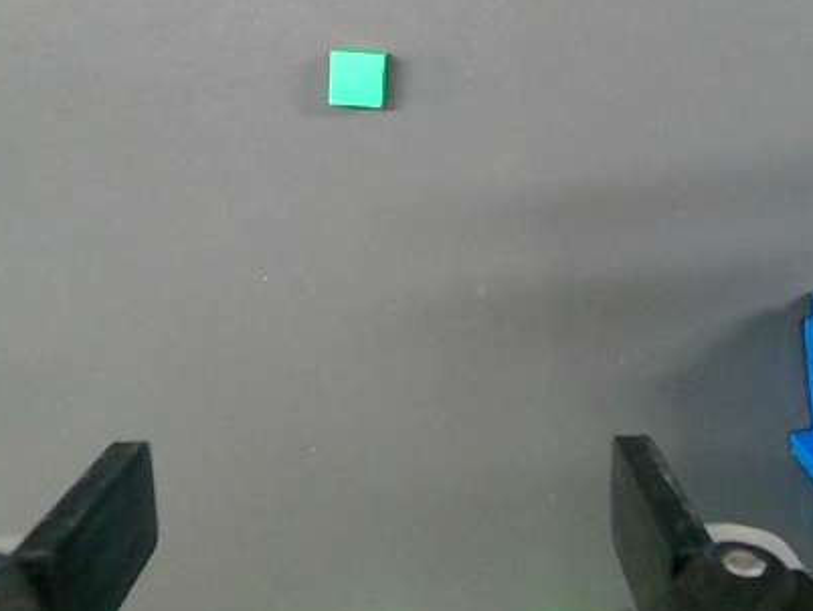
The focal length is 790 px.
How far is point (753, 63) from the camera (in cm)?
54.3
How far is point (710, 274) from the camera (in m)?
0.578
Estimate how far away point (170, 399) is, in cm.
60.1
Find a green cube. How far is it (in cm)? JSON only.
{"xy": [360, 79], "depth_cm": 52.4}
